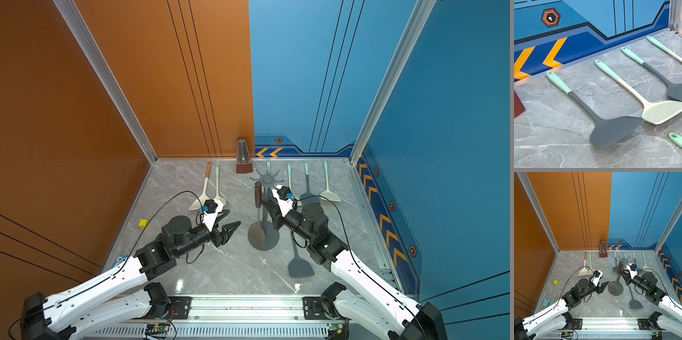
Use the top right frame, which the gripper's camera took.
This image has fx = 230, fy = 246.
**depth of point column 537, row 42**
0.67 m

**Who is nearer to the camera, point column 520, row 139 or point column 634, row 77?**
point column 520, row 139

**Ranking point column 612, row 73 and point column 619, row 120 by distance from the camera, which comes out farther?**
point column 612, row 73

**Need depth of point column 633, row 60 from the camera.**
0.67 m

**Depth reading at point column 645, row 44?**
0.75 m

